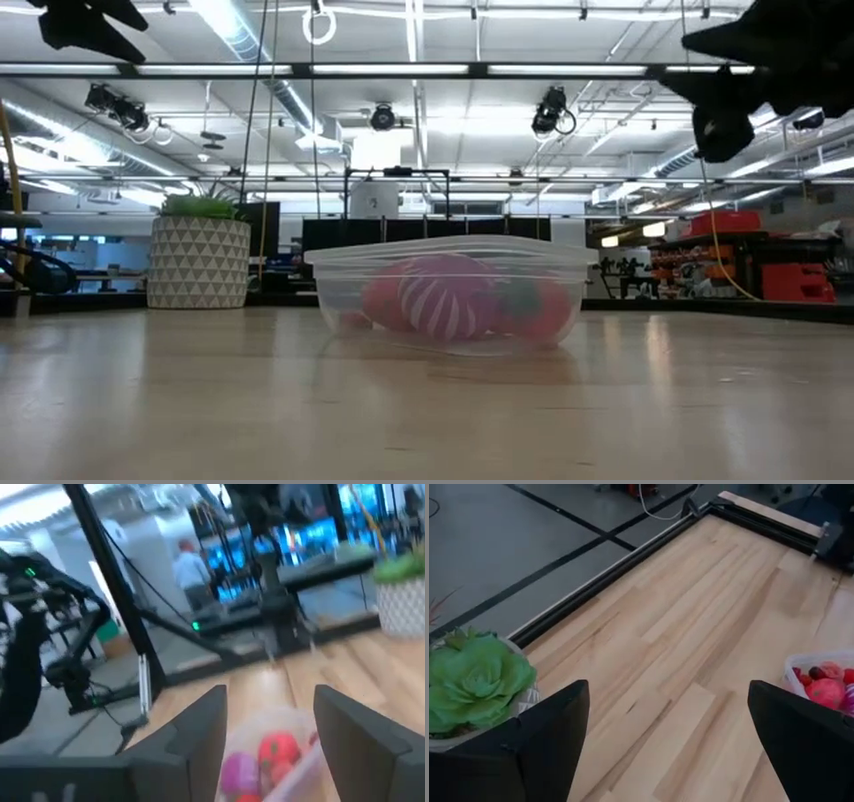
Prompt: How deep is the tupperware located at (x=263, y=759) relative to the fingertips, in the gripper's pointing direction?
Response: 0.168 metres.

